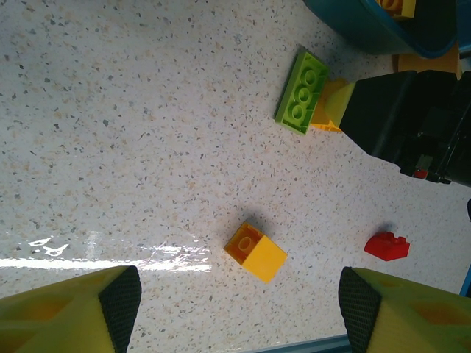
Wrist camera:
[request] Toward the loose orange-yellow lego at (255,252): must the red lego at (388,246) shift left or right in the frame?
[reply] Left
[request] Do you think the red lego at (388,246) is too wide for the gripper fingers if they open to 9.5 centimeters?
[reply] No
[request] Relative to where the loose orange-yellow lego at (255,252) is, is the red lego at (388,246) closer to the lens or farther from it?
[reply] Farther
